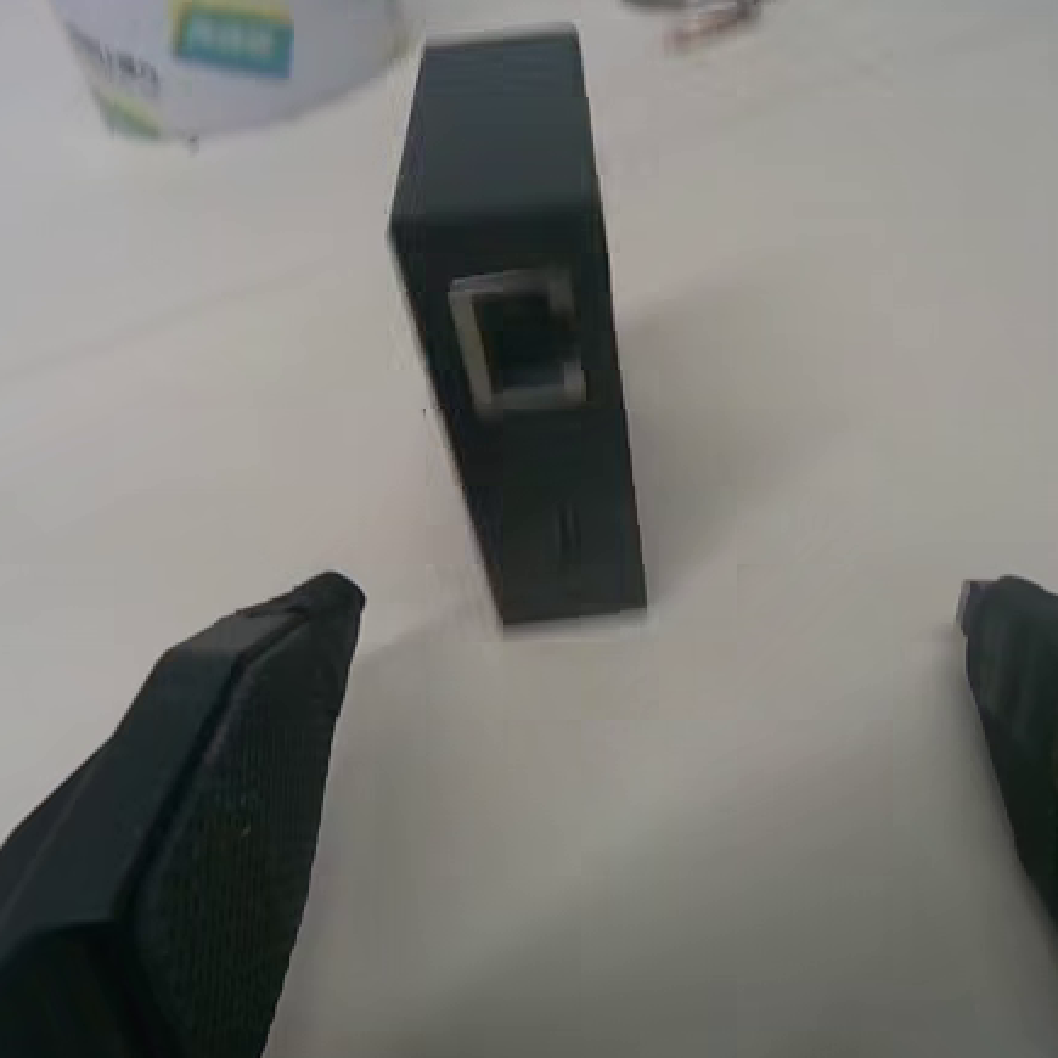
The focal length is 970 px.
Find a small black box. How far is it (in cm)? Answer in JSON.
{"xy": [497, 210], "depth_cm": 8.6}
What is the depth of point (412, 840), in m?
0.099
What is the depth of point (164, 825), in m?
0.061
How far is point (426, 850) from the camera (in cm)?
9.8
